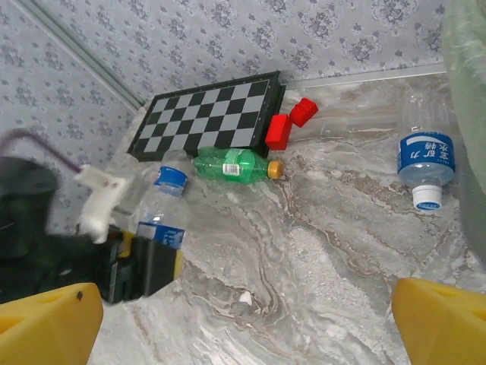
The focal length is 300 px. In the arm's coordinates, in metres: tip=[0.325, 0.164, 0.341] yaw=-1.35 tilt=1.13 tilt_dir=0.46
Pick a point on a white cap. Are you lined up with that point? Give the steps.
White cap: pixel (427, 195)
Where the gripper would land if lowered straight down: below the image
Offset right in the image ≈ 0.107 m
Offset up in the image ≈ 0.162 m
Image right, in the arm's axes = (cos(yaw), sin(yaw)) = (cos(-1.35), sin(-1.35)) = (0.219, -0.976)
Image up, in the arm's axes = (-sin(yaw), cos(yaw)) = (0.976, 0.219)
Move = offset right × image right + offset up × image up = 0.107 × (0.219, -0.976) + 0.162 × (0.976, 0.219) = (0.182, -0.069) m
New position = tip + move = (0.325, 0.164) + (0.182, -0.069) = (0.507, 0.095) m
Length of the move = √(0.182² + (-0.069)²) = 0.195 m
Lined up (within 0.02 m)? 0.195 ≥ 0.02, so no
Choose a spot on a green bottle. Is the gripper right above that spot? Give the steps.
Green bottle: pixel (240, 165)
Where the gripper would land if lowered straight down: below the image
Offset right in the image ≈ -0.134 m
Offset up in the image ≈ 0.290 m
Image right, in the arm's axes = (cos(yaw), sin(yaw)) = (cos(-1.35), sin(-1.35)) = (0.219, -0.976)
Image up, in the arm's axes = (-sin(yaw), cos(yaw)) = (0.976, 0.219)
Move = offset right × image right + offset up × image up = -0.134 × (0.219, -0.976) + 0.290 × (0.976, 0.219) = (0.254, 0.194) m
New position = tip + move = (0.325, 0.164) + (0.254, 0.194) = (0.579, 0.358) m
Length of the move = √(0.254² + 0.194²) = 0.320 m
Lined up (within 0.02 m)? 0.320 ≥ 0.02, so no
